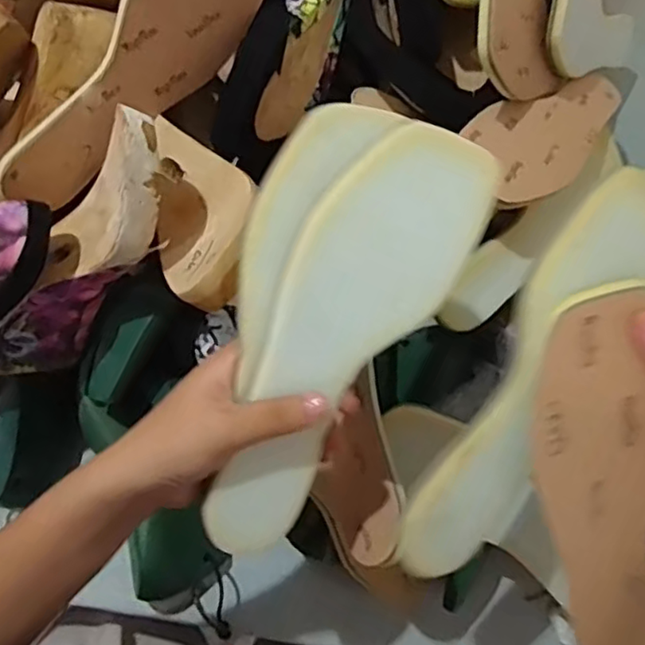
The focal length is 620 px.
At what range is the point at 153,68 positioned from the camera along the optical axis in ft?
1.39

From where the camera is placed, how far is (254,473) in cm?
32.6

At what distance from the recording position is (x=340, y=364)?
0.32 m

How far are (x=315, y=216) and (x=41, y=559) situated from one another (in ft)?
0.72

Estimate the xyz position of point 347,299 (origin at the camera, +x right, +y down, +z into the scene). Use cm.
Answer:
(1.3, -1.2, 31.8)

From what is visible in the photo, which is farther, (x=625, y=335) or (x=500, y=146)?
(x=500, y=146)

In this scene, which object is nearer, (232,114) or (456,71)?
(232,114)

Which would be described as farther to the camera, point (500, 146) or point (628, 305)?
point (500, 146)

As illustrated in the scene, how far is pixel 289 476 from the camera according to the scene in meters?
0.33

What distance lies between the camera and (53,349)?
1.520 feet

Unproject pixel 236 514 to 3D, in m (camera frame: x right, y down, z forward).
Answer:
(-0.045, 0.099, 0.328)

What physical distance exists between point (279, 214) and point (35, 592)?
0.23 meters

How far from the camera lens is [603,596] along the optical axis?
0.36m

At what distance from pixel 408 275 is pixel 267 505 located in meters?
0.14

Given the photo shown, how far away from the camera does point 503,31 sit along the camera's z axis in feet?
1.42

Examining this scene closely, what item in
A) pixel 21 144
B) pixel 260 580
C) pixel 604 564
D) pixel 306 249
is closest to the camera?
pixel 306 249

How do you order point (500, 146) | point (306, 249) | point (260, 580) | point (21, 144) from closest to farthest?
point (306, 249) → point (21, 144) → point (500, 146) → point (260, 580)

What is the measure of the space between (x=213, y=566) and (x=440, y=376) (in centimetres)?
24.7

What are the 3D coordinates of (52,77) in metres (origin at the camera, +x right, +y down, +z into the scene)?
(-0.186, -0.169, 0.416)

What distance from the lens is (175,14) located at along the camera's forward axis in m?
0.41

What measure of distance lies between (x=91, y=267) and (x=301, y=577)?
31.9cm

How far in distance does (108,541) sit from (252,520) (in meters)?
0.08

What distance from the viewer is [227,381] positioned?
0.32 m
